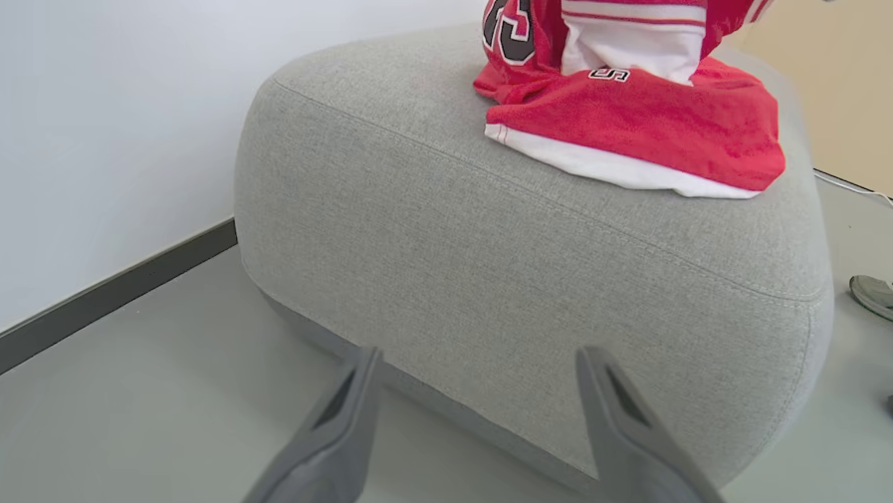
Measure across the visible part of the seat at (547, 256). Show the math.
Actual size ≈ 50.8 cm
Endpoints: (235, 178), (832, 329)
Apparent size = √((832 - 235)² + (329 - 178)²) = 616 px
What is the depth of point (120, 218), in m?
0.554
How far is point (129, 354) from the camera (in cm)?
54.8
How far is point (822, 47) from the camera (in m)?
1.436
